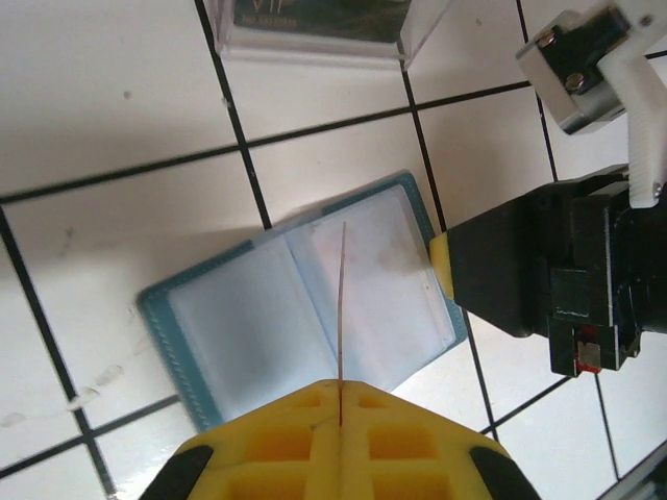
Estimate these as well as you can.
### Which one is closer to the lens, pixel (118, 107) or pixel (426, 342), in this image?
pixel (118, 107)

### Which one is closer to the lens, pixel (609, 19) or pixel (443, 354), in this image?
pixel (609, 19)

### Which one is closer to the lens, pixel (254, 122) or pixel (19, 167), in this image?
pixel (19, 167)

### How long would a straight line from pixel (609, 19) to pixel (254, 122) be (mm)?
about 142 millimeters

